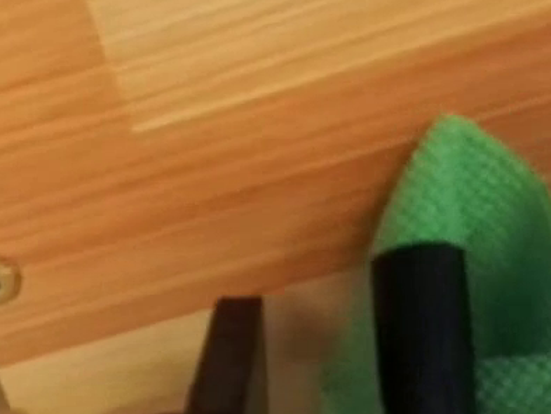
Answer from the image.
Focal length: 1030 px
The z-distance from the camera to the surface at [30, 70] is 171 mm.
The surface at [443, 28] has a depth from the camera of 160 mm.
The depth of the surface at [133, 258] is 176 mm.
The surface at [225, 402] sits 126 mm from the camera.
From the surface at [382, 173] to the surface at [225, 402] it is 55 mm.
The depth of the surface at [382, 173] is 167 mm.
